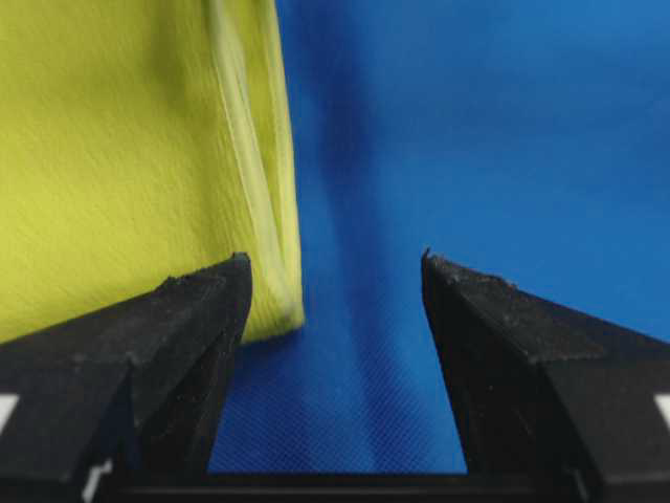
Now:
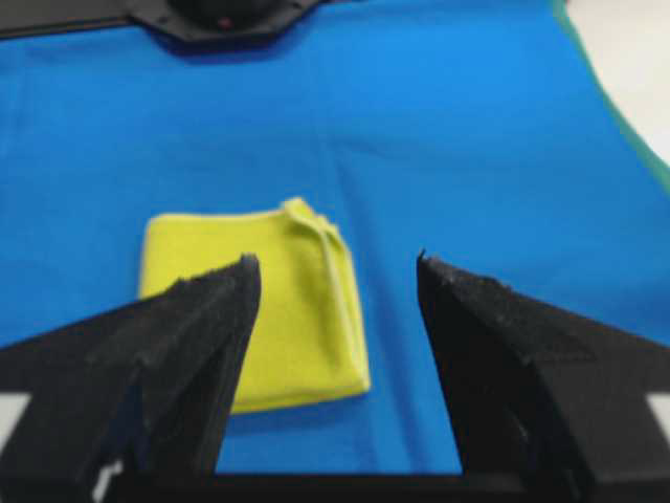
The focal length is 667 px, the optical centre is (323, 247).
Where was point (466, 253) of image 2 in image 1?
[535, 23]
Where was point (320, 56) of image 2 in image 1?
out of view
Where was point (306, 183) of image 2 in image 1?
out of view
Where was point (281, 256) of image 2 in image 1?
[135, 21]
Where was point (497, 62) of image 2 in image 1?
out of view
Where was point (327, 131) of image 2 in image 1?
out of view
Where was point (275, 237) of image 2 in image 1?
out of view
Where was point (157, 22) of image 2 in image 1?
out of view
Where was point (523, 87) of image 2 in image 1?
out of view
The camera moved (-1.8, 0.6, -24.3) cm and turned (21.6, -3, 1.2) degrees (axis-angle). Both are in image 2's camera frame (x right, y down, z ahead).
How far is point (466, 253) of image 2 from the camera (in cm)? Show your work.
Match in image 1: (535, 23)
Lens distortion: small
Without the rotation = (535, 23) rotated by (-21.6, 3, -1.2) degrees = (560, 276)
Parallax in x = 560 - 466 = 94 px
Pixels from centre = 560 - 323 = 237 px
Depth = (focal length * move right - pixels from centre * move ahead) / parallax = (667 * (-1.8) - 237 * (-24.3)) / 94 = (-1200.6 - (-5759.1)) / 94 = 4558.5 / 94 = 48.5 cm
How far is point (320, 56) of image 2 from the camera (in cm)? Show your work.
Match in image 1: out of view, so can't triangulate
Depth: about 61.7 cm
